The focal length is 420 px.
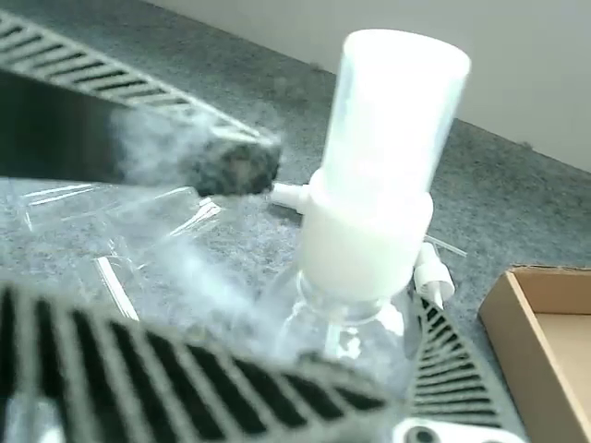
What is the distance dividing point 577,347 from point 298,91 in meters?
0.354

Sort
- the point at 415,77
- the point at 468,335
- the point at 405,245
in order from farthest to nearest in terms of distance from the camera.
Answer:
1. the point at 468,335
2. the point at 405,245
3. the point at 415,77

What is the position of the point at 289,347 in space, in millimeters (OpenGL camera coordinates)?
(-5, -38, -125)

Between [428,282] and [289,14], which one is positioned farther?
[289,14]

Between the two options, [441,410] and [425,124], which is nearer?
[425,124]

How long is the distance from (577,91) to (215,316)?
14.96 inches

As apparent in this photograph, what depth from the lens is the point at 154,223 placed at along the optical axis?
0.957 feet

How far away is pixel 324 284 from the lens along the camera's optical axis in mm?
112

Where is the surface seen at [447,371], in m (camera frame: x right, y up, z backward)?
(0.041, -0.043, -0.120)

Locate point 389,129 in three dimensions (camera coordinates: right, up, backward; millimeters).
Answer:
(17, 19, -88)

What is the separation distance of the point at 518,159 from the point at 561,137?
0.160 ft

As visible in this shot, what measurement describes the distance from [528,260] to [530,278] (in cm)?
7.1

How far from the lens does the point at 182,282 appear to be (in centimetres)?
25.9

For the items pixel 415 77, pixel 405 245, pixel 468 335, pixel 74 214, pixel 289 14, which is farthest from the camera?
pixel 289 14

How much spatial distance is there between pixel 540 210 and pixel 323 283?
32.1 centimetres

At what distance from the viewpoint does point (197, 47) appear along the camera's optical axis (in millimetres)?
514

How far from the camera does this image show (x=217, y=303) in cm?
25.2

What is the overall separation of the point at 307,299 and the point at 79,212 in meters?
0.231

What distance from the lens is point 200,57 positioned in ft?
1.627

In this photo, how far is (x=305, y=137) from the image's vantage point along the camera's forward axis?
0.402m

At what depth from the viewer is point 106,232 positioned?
280mm

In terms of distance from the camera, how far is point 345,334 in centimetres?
11.9

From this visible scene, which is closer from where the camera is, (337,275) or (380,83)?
(380,83)
